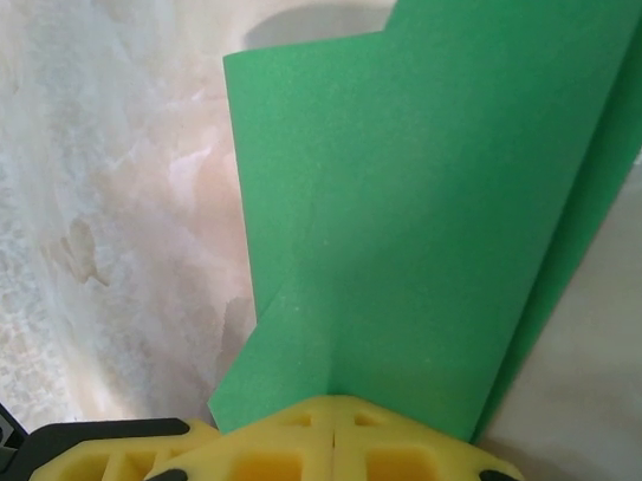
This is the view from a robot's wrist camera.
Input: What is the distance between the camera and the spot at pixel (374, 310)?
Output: around 0.079 m
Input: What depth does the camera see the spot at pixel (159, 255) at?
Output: around 0.142 m
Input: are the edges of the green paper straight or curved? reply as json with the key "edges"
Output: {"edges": "straight"}
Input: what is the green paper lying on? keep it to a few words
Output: a pale, marbled-looking surface
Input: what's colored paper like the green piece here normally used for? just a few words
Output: crafts and folding
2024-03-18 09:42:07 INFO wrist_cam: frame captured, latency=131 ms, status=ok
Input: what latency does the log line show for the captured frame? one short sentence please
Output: the latency was 131 ms.
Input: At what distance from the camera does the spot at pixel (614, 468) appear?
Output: around 0.062 m
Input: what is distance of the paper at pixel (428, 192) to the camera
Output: around 0.067 m
